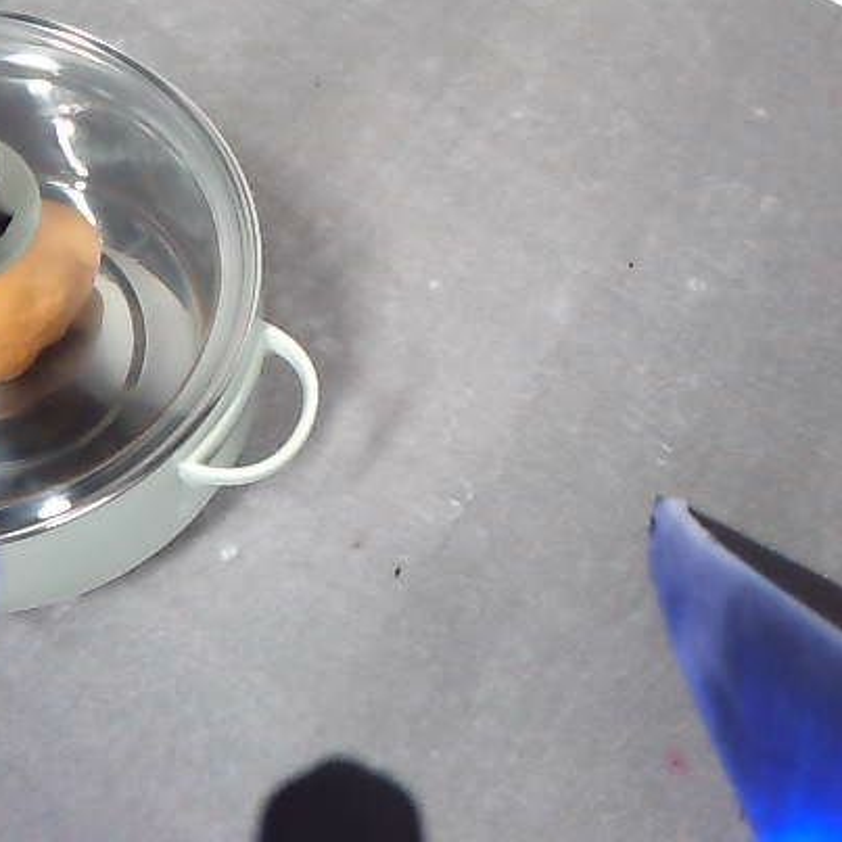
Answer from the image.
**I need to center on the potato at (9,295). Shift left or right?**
Left, as far as I can tell.

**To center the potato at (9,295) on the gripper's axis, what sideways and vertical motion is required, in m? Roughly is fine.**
Shift 0.14 meters left and 0.06 meters down.

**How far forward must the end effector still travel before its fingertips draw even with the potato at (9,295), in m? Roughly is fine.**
0.27 meters or so.

